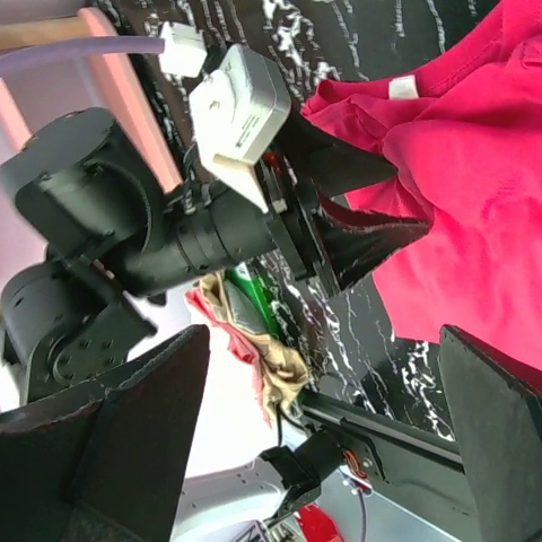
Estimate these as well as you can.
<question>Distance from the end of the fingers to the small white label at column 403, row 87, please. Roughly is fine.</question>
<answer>22 centimetres.</answer>
